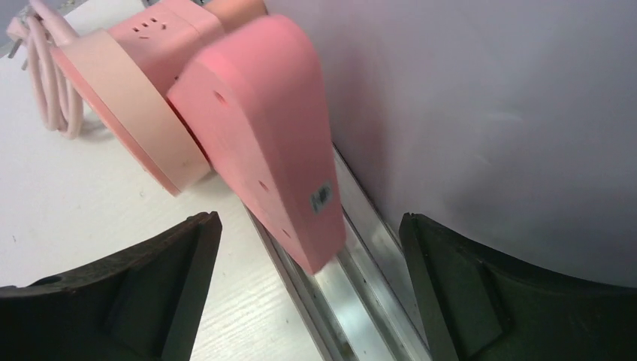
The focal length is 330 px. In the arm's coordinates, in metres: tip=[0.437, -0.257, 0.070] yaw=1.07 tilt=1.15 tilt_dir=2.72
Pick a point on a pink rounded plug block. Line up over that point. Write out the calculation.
Pink rounded plug block: at (246, 94)
Where the gripper would land: (309, 219)
Gap right in the image ≈ -0.003 m
Gap up in the image ≈ 0.024 m
Image right, in the arm's axes = (cos(yaw), sin(yaw)) = (cos(1.07), sin(1.07)) = (0.480, 0.877)
Image up, in the arm's axes = (-sin(yaw), cos(yaw)) = (-0.877, 0.480)
Move = gap right × image right + gap up × image up = -0.003 × (0.480, 0.877) + 0.024 × (-0.877, 0.480) = (-0.022, 0.009) m
New position = tip + move = (0.437, -0.257) + (-0.022, 0.009) = (0.415, -0.248) m
Length of the move = √((-0.022)² + 0.009²) = 0.024 m
Already lined up (within 0.02 m)? 0.024 ≥ 0.02, so no
